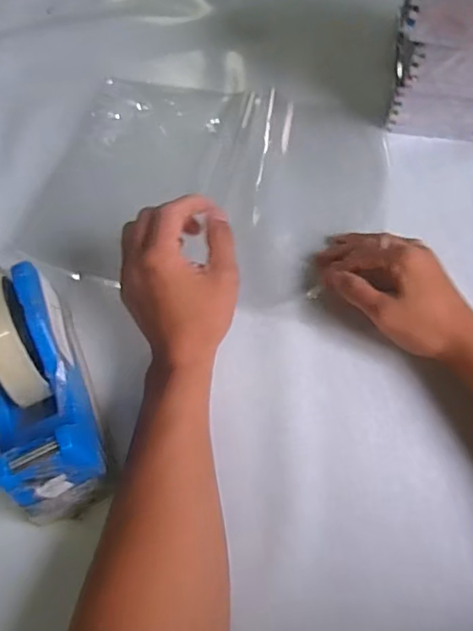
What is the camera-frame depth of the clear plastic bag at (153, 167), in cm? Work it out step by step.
Edges: (18, 249), (310, 249)
Physical size parallel to the image plane ≈ 28.1 cm
Apparent size = 310 - 18 = 292 px
Focal length ≈ 540 px
Distance = focal length × physical size / apparent size = 540 × 28.1 / 292 = 52.0 cm
